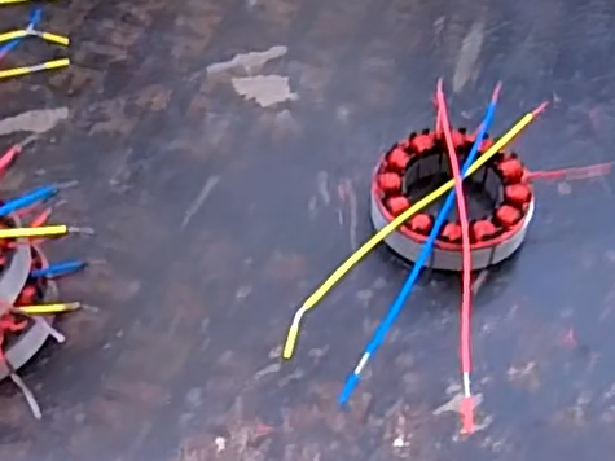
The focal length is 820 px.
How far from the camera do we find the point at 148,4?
59.2 cm

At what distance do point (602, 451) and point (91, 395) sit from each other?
242 mm

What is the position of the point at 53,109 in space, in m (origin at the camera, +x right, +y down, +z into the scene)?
(-0.159, -0.076, 0.521)

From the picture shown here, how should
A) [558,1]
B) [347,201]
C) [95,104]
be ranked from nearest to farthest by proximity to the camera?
[347,201]
[95,104]
[558,1]

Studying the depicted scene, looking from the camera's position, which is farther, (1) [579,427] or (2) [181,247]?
(2) [181,247]

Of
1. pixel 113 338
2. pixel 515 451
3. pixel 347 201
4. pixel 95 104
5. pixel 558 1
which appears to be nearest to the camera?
pixel 515 451

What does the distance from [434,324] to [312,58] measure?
0.722 ft

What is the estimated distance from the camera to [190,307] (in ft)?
1.408

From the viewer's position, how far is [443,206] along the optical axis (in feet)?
1.406

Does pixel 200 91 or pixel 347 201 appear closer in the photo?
pixel 347 201

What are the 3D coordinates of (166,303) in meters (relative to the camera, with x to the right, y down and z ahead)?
(-0.073, 0.038, 0.431)

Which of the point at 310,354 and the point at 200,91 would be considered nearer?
the point at 310,354

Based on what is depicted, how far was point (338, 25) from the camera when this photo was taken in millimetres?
579

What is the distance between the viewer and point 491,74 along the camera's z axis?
0.545 m

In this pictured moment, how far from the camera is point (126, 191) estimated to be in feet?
1.568

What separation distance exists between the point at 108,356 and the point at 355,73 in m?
0.251

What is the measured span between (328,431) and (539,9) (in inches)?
14.31

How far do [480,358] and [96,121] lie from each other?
277 millimetres

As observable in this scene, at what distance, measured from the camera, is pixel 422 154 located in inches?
18.15

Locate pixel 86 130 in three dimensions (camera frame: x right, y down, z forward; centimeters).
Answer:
(-13.6, -6.2, 51.0)

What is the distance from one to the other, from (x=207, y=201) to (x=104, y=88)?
12.1cm

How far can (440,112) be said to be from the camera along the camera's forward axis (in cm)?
47.4

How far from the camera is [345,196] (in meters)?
0.476
